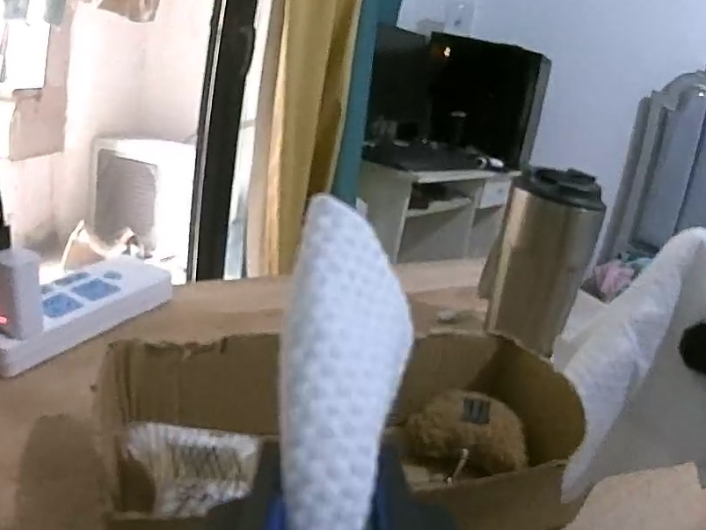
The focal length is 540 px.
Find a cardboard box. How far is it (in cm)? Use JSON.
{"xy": [223, 382], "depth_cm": 30.4}
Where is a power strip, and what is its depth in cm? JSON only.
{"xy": [97, 299], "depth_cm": 40.9}
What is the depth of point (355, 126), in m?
1.149
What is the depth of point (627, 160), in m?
1.855
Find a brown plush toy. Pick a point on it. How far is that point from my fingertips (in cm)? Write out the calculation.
Where the fingertips would meet: at (324, 466), depth ≈ 13.1 cm
Brown plush toy: at (458, 423), depth ≈ 31.7 cm
Forward = object depth - fingertip depth = 31.7 - 13.1 = 18.6 cm
Right of the fingertips ≈ 8.1 cm
Down from the fingertips ≈ 2.4 cm
Straight-line distance = √(forward² + right² + down²) = √(18.6² + 8.1² + 2.4²) = 20.4 cm
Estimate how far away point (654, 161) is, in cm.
177.9
